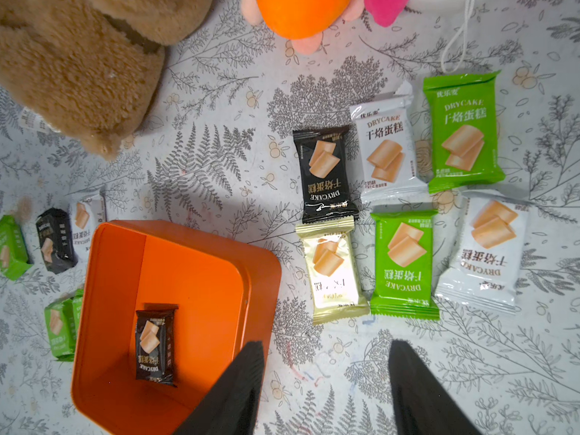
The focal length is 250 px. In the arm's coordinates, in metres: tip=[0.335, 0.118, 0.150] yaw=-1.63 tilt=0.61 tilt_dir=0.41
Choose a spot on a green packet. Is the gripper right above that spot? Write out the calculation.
Green packet: pixel (461, 95)
Spot straight below the gripper: (372, 285)
Gap right in the picture ~ 0.072 m
Gap up in the picture ~ 0.141 m
Picture right, in the arm's axes = (cos(yaw), sin(yaw)) = (cos(-1.63), sin(-1.63)) = (-0.059, -0.998)
Picture up, in the arm's axes = (-sin(yaw), cos(yaw)) = (0.998, -0.059)
Move = gap right * picture right + gap up * picture up = 0.072 * (-0.059, -0.998) + 0.141 * (0.998, -0.059) = (0.136, -0.080) m
New position = tip + move = (0.335, 0.118) + (0.136, -0.080) = (0.471, 0.038) m
Length of the move = sqrt(0.136**2 + (-0.080)**2) = 0.158 m
Lined up (within 0.02 m)? 0.158 >= 0.02, so no
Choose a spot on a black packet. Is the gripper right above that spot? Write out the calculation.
Black packet: pixel (325, 191)
Spot straight below the gripper: (372, 285)
Gap right in the picture ~ -0.038 m
Gap up in the picture ~ 0.077 m
Picture right, in the arm's axes = (cos(yaw), sin(yaw)) = (cos(-1.63), sin(-1.63)) = (-0.059, -0.998)
Picture up, in the arm's axes = (-sin(yaw), cos(yaw)) = (0.998, -0.059)
Move = gap right * picture right + gap up * picture up = -0.038 * (-0.059, -0.998) + 0.077 * (0.998, -0.059) = (0.079, 0.033) m
New position = tip + move = (0.335, 0.118) + (0.079, 0.033) = (0.414, 0.151) m
Length of the move = sqrt(0.079**2 + 0.033**2) = 0.086 m
Lined up (within 0.02 m)? 0.086 >= 0.02, so no
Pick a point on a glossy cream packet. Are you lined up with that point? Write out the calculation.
Glossy cream packet: pixel (338, 299)
Spot straight below the gripper: (372, 285)
Gap right in the picture ~ -0.027 m
Gap up in the picture ~ -0.011 m
Picture right, in the arm's axes = (cos(yaw), sin(yaw)) = (cos(-1.63), sin(-1.63)) = (-0.059, -0.998)
Picture up, in the arm's axes = (-sin(yaw), cos(yaw)) = (0.998, -0.059)
Move = gap right * picture right + gap up * picture up = -0.027 * (-0.059, -0.998) + (-0.011) * (0.998, -0.059) = (-0.009, 0.028) m
New position = tip + move = (0.335, 0.118) + (-0.009, 0.028) = (0.326, 0.146) m
Length of the move = sqrt((-0.009)**2 + 0.028**2) = 0.029 m
Lined up (within 0.02 m)? 0.029 >= 0.02, so no
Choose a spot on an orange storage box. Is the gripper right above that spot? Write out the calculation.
Orange storage box: pixel (154, 261)
Spot straight below the gripper: (372, 285)
Gap right in the picture ~ -0.256 m
Gap up in the picture ~ 0.010 m
Picture right, in the arm's axes = (cos(yaw), sin(yaw)) = (cos(-1.63), sin(-1.63)) = (-0.059, -0.998)
Picture up, in the arm's axes = (-sin(yaw), cos(yaw)) = (0.998, -0.059)
Move = gap right * picture right + gap up * picture up = -0.256 * (-0.059, -0.998) + 0.010 * (0.998, -0.059) = (0.025, 0.255) m
New position = tip + move = (0.335, 0.118) + (0.025, 0.255) = (0.360, 0.373) m
Length of the move = sqrt(0.025**2 + 0.255**2) = 0.256 m
Lined up (within 0.02 m)? 0.256 >= 0.02, so no
